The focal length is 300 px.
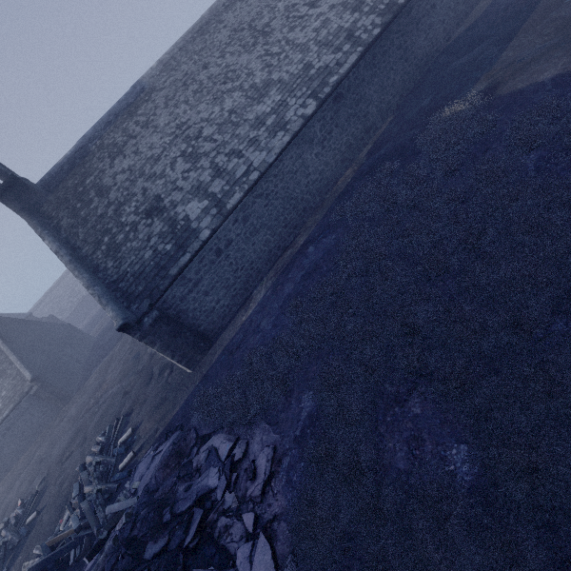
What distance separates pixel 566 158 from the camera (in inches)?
237

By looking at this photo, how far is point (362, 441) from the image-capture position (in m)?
5.11

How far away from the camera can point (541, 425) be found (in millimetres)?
3664

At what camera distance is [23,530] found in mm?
13979

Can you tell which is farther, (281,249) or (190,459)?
(281,249)

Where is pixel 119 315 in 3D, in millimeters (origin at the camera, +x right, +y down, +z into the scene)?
(-5931, 1061, 10975)

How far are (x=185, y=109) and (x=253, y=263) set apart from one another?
786cm

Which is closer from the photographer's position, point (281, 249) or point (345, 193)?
point (345, 193)

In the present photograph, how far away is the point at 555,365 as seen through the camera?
388 centimetres

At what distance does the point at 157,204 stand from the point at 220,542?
37.1 ft

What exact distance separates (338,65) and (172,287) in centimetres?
1161

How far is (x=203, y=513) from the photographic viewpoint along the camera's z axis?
21.2ft

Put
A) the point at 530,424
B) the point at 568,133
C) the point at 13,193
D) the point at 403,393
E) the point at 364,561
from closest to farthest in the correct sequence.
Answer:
1. the point at 530,424
2. the point at 364,561
3. the point at 403,393
4. the point at 568,133
5. the point at 13,193

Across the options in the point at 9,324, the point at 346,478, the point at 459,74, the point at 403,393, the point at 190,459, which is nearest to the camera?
the point at 346,478

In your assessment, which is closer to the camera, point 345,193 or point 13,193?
point 345,193

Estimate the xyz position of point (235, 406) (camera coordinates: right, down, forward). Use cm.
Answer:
(-131, 317, 804)

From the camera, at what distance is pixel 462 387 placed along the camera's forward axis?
14.5 ft

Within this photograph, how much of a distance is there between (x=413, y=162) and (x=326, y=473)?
9.55 metres

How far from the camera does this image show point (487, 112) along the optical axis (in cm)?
886

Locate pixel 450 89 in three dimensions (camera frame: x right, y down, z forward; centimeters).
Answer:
(632, -749, 1147)

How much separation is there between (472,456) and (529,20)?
574 inches

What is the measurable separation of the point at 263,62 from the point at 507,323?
583 inches

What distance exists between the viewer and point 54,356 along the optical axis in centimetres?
2855
